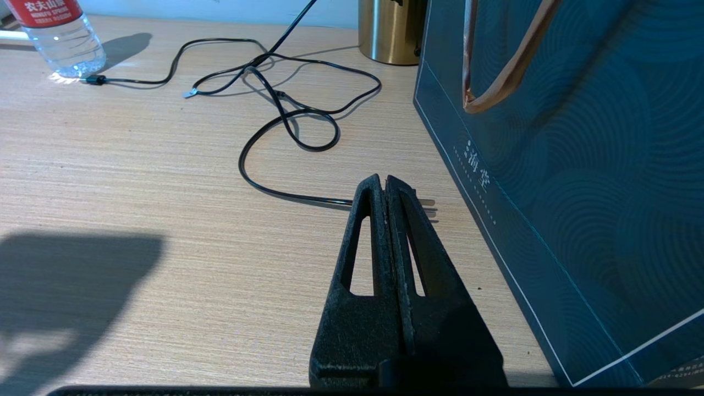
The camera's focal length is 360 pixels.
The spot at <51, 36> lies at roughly 39.1 centimeters from the camera.
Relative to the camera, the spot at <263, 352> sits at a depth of 20.4 centimeters.
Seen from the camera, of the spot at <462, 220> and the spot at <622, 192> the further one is the spot at <462, 220>.
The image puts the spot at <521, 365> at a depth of 20.4 centimeters.
